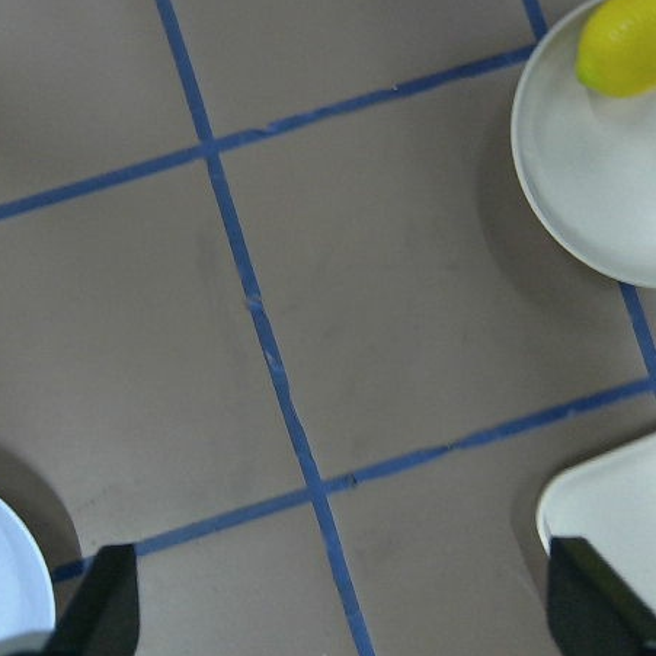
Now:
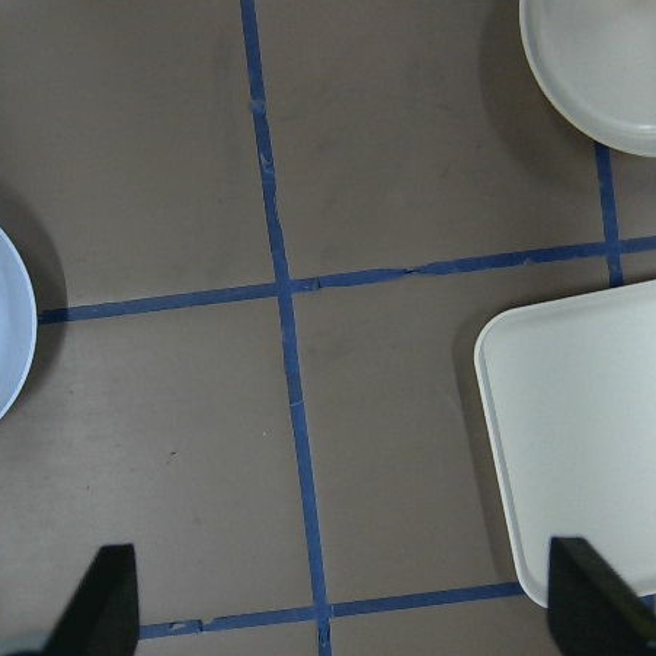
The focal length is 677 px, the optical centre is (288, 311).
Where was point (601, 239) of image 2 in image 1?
[644, 374]
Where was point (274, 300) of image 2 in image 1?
[308, 506]
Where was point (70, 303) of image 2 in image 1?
[85, 553]
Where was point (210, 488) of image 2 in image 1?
out of view
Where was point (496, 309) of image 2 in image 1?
[550, 470]
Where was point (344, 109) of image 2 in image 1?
[345, 288]
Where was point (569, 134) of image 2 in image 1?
[587, 271]
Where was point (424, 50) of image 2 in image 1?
[417, 211]
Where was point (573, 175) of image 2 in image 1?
[601, 313]
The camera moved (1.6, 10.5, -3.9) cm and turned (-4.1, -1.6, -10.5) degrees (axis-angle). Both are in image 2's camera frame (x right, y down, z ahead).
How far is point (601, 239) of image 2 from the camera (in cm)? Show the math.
Same point in image 1: (644, 374)
Lens distortion: small
With the camera's turn undone = (644, 374) rotated by (4.1, 1.6, 10.5) degrees = (652, 392)
Shift in y = 392 - 239 = 153 px
Pixels from centre = 392 - 311 = 81 px
Depth = (focal length * move down - pixels from centre * move ahead) / shift = (677 * 10.5 - 81 * (-3.9)) / 153 = (7108.5 - (-315.9)) / 153 = 7424.4 / 153 = 48.5 cm
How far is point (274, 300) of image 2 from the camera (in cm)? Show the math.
Same point in image 1: (308, 506)
Lens distortion: small
With the camera's turn undone = (308, 506) rotated by (4.1, 1.6, 10.5) degrees = (295, 457)
Shift in y = 457 - 300 = 157 px
Pixels from centre = 457 - 311 = 146 px
Depth = (focal length * move down - pixels from centre * move ahead) / shift = (677 * 10.5 - 146 * (-3.9)) / 157 = (7108.5 - (-569.4)) / 157 = 7677.9 / 157 = 48.9 cm
